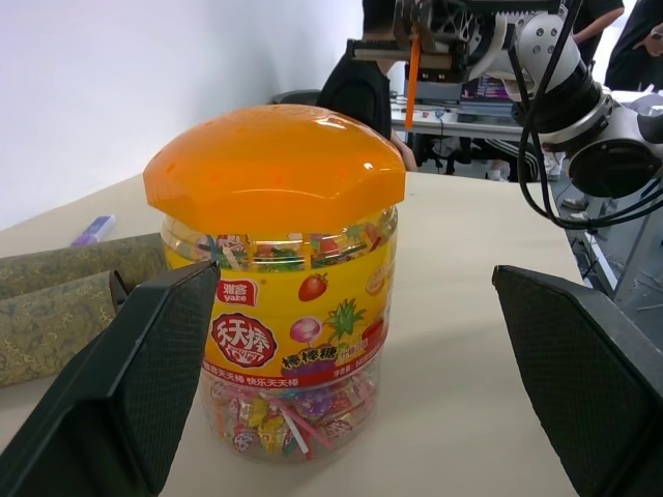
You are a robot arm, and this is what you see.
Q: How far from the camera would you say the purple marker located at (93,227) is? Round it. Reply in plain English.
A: I'd say 0.58 m.
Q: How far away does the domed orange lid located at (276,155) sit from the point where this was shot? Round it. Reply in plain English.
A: That's 0.17 m.
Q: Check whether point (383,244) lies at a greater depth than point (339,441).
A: no
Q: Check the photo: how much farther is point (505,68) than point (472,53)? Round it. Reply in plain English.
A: Close to 0.05 m.
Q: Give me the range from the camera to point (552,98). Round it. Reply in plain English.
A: 0.34 m, roughly.
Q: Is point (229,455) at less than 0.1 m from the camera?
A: no
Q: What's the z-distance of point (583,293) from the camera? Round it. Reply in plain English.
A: 0.07 m.
